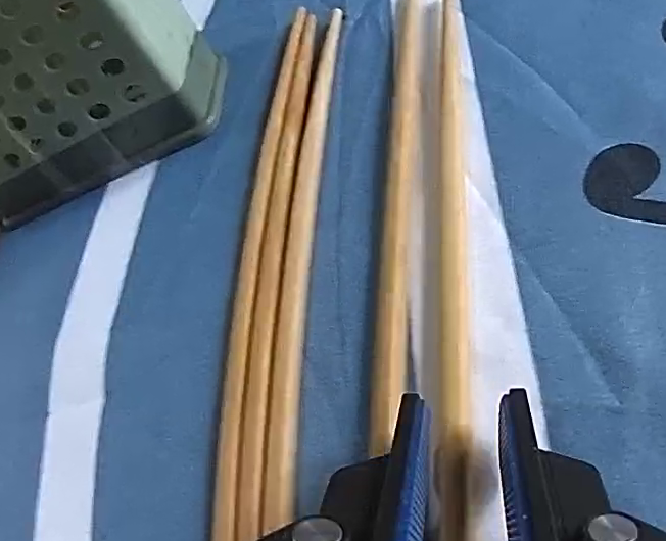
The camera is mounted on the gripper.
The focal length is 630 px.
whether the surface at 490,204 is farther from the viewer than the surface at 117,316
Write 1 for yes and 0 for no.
0
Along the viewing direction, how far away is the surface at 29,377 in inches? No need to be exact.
The surface at 29,377 sits about 8 inches away.
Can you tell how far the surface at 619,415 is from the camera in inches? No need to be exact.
5 inches from the camera.
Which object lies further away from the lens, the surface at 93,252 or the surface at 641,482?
The surface at 93,252 is more distant.
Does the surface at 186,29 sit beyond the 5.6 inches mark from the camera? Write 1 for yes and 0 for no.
1
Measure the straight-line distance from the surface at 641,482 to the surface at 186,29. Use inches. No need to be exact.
Approximately 9 inches.
